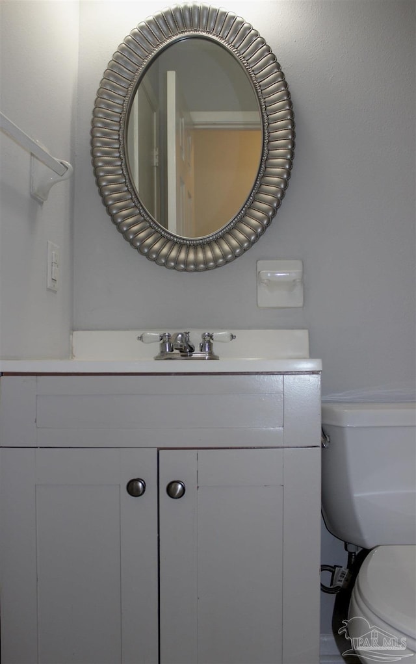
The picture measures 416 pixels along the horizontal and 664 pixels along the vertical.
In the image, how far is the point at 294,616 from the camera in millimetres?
1091

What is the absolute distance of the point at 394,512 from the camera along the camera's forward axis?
4.27 feet

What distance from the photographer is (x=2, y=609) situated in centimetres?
109

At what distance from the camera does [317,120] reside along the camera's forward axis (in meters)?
1.61

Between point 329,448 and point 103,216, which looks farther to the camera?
point 103,216

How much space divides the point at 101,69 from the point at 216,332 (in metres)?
0.83

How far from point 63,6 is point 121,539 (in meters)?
1.34

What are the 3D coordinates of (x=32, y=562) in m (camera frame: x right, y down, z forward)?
(-0.33, 0.44, 1.09)

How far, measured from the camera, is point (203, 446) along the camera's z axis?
43.6 inches

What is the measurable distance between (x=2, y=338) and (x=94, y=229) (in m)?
0.56

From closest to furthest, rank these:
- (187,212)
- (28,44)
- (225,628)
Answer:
1. (225,628)
2. (28,44)
3. (187,212)

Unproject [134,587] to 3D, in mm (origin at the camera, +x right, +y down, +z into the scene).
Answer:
(-141, 487, 1096)

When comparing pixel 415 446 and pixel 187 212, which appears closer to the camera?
pixel 415 446

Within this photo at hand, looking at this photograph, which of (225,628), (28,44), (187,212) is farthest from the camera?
(187,212)

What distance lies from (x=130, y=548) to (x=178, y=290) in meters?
0.75

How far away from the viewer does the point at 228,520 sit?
1.10 metres

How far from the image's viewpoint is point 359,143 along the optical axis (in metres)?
1.61

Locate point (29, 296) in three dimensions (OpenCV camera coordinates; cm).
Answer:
(-41, -8, 132)

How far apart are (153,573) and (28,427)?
369mm

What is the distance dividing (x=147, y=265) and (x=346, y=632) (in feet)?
3.61

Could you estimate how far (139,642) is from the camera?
1098 millimetres

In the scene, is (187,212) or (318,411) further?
(187,212)

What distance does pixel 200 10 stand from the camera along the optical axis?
157 centimetres
